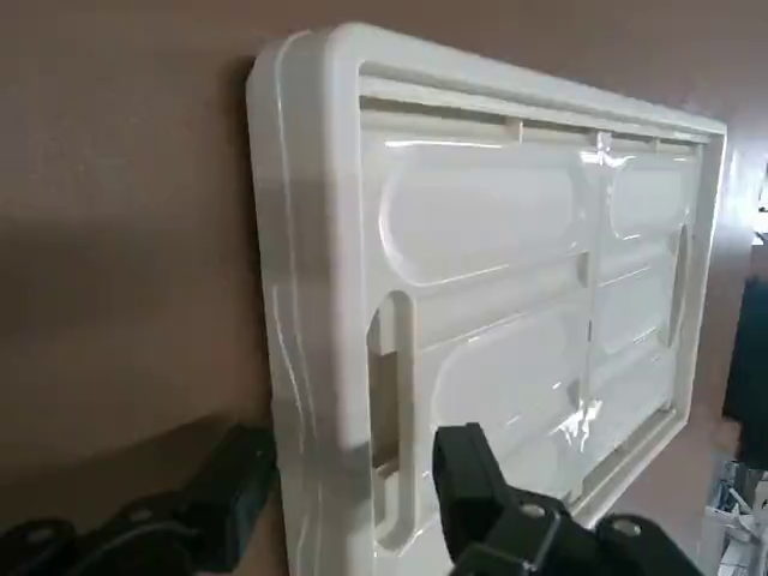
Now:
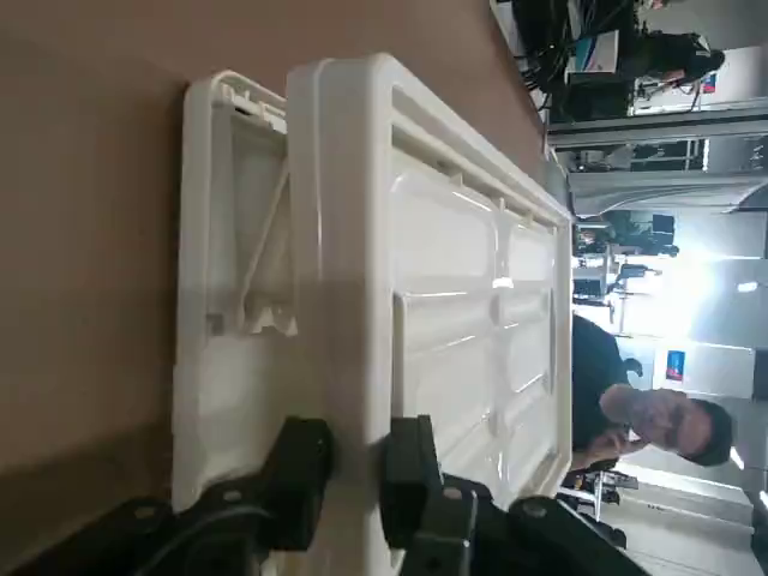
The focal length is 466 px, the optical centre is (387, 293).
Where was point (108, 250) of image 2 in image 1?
[174, 292]
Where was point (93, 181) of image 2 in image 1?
[142, 218]
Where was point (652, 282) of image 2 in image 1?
out of view
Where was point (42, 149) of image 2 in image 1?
[76, 196]
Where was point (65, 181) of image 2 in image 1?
[109, 227]
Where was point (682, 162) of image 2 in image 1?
out of view
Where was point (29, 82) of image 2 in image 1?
[46, 119]
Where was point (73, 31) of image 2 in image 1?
[87, 37]
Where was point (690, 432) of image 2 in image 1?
out of view
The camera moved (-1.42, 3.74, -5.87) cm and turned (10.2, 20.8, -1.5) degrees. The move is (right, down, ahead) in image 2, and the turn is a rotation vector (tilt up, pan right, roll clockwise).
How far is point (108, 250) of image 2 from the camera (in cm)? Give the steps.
In image 1: (174, 292)
Lens distortion: small
Corrected for the turn = (174, 292) rotated by (-10.2, -20.8, 1.5) degrees = (-93, 379)
Disparity in x = -93 - 108 = -201 px
Pixels from centre = -93 - 387 = -480 px
Depth = (focal length · move right - pixels from centre · move ahead) / disparity = (466 · (-1.42) - (-480) · (-5.87)) / (-201) = (-661.72 - 2817.6) / (-201) = -3479.32 / (-201) = 17.3 cm
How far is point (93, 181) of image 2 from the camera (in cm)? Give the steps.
In image 1: (142, 218)
Lens distortion: small
Corrected for the turn = (142, 218) rotated by (-10.2, -20.8, 1.5) degrees = (-131, 281)
Disparity in x = -131 - 93 = -224 px
Pixels from centre = -131 - 387 = -518 px
Depth = (focal length · move right - pixels from centre · move ahead) / disparity = (466 · (-1.42) - (-518) · (-5.87)) / (-224) = (-661.72 - 3040.66) / (-224) = -3702.38 / (-224) = 16.5 cm
